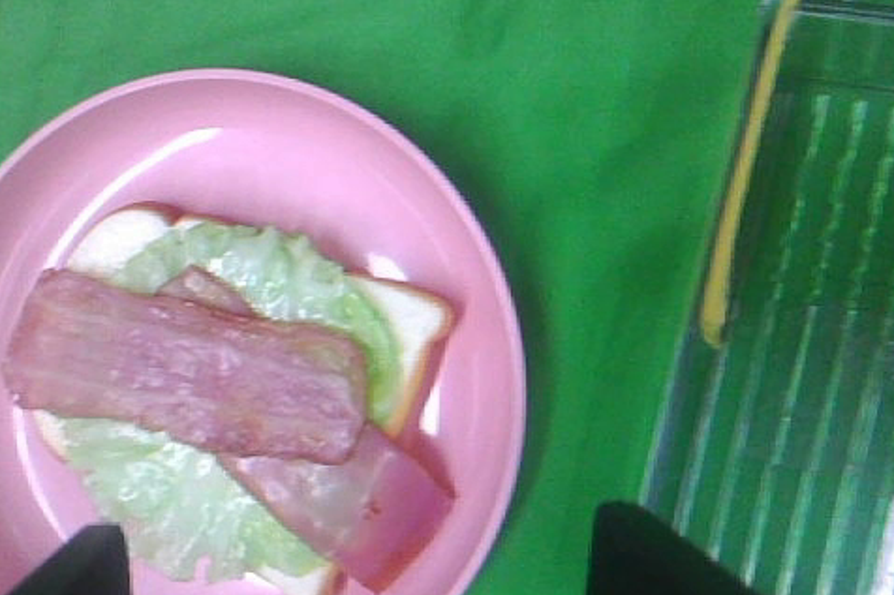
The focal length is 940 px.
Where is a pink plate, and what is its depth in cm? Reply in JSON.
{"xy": [254, 147], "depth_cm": 32.9}
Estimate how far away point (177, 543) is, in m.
0.313
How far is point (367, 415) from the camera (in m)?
0.294
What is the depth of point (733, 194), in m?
0.227
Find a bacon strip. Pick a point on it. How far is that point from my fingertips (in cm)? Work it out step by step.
Where the fingertips would meet: pixel (345, 582), depth ≈ 12.0 cm
Bacon strip: pixel (241, 385), depth ≈ 29.9 cm
Ahead = object depth − fingertip depth = 29.9 − 12.0 = 17.9 cm
Right of the fingertips ≈ -3.3 cm
Down from the fingertips ≈ -1.6 cm
Straight-line distance = √(ahead² + right² + down²) = √(17.9² + (-3.3)² + (-1.6)²) = 18.3 cm
